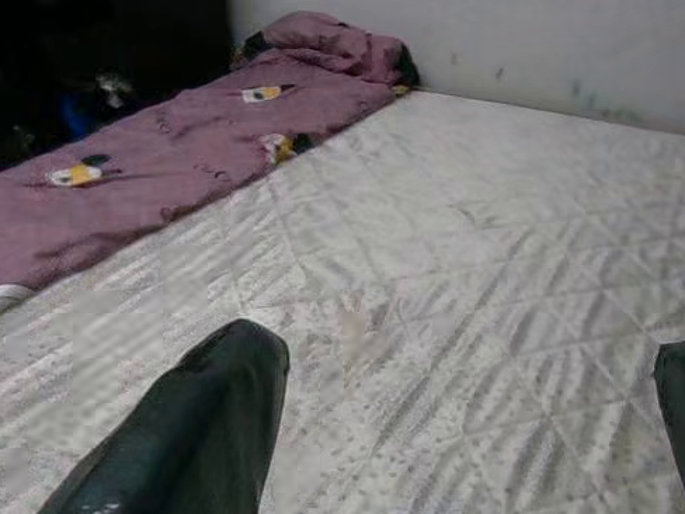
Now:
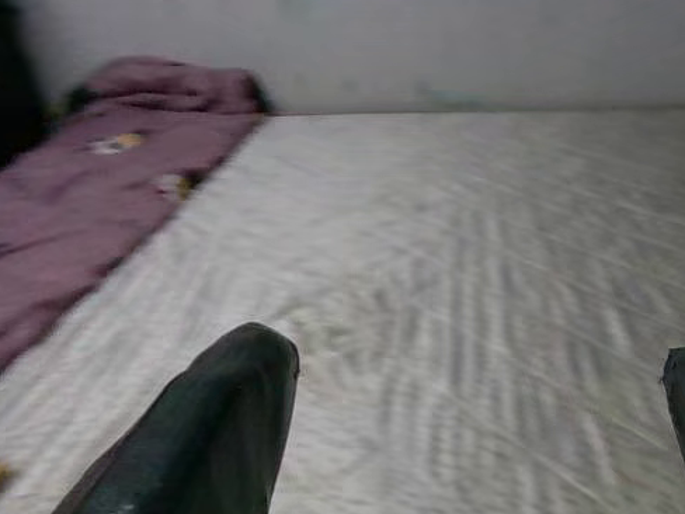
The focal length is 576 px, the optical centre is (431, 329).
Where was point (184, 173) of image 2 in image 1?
[293, 135]
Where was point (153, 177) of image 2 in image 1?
[265, 134]
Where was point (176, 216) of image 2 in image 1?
[266, 176]
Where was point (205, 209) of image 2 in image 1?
[293, 175]
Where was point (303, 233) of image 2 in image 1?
[360, 223]
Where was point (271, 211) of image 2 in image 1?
[347, 191]
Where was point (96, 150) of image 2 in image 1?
[240, 97]
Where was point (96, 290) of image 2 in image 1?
[159, 231]
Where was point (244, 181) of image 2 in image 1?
[346, 154]
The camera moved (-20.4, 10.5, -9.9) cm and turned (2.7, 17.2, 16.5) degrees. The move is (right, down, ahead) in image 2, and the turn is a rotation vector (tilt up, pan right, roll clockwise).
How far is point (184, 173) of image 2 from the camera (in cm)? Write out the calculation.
Match in image 1: (293, 135)
Lens distortion: small
With the camera's turn undone = (293, 135) rotated by (-2.7, -17.2, -16.5) degrees = (40, 219)
Parallax in x = 40 - 184 = -144 px
Pixels from centre = 40 - 431 = -391 px
Depth = (focal length * move right - pixels from centre * move ahead) / parallax = (576 * (-20.4) - (-391) * (-9.9)) / (-144) = (-11750.4 - 3870.9) / (-144) = -15621.3 / (-144) = 108.5 cm
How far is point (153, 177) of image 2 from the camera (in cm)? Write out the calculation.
Match in image 1: (265, 134)
Lens distortion: small
With the camera's turn undone = (265, 134) rotated by (-2.7, -17.2, -16.5) degrees = (3, 225)
Parallax in x = 3 - 153 = -150 px
Pixels from centre = 3 - 431 = -428 px
Depth = (focal length * move right - pixels from centre * move ahead) / parallax = (576 * (-20.4) - (-428) * (-9.9)) / (-150) = (-11750.4 - 4237.2) / (-150) = -15987.6 / (-150) = 106.6 cm
